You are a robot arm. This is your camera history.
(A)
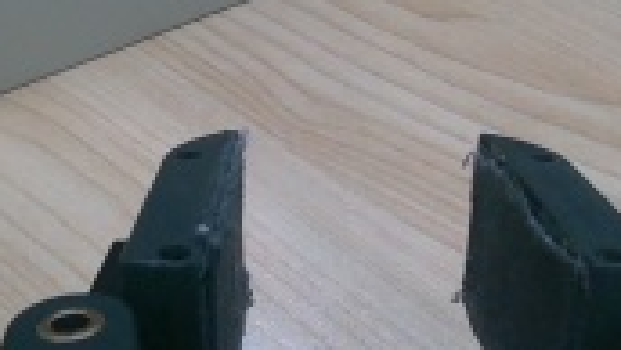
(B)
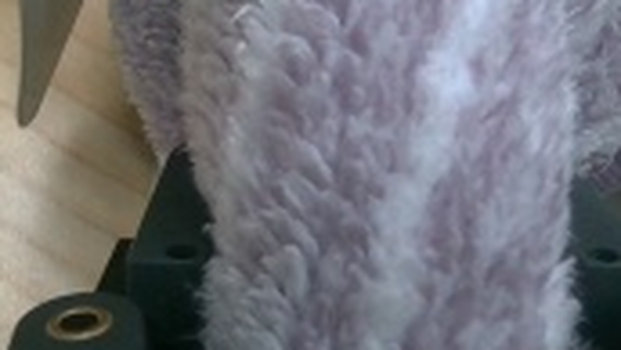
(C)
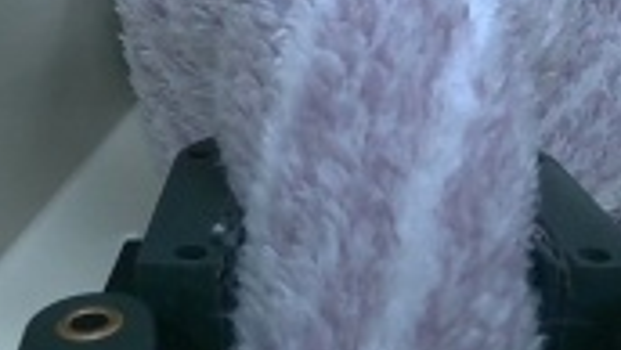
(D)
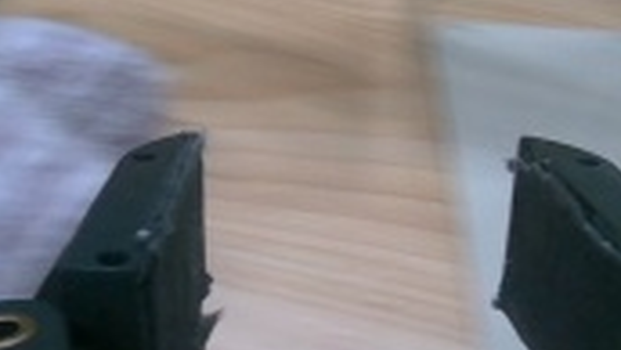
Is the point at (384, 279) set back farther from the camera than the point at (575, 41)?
no
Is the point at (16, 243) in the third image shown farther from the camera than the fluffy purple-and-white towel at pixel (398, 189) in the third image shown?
yes
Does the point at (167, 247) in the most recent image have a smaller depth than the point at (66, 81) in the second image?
yes
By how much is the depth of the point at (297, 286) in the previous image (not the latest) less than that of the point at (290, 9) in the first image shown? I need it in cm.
14.5 cm
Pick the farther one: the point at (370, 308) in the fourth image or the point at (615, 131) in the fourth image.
the point at (615, 131) in the fourth image
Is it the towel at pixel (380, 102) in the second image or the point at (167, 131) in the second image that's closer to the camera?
the towel at pixel (380, 102) in the second image
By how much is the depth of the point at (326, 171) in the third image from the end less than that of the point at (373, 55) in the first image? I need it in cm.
14.1 cm
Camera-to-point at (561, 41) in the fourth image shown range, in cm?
approx. 25.7 cm
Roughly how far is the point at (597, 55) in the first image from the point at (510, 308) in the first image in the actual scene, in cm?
approx. 15.4 cm
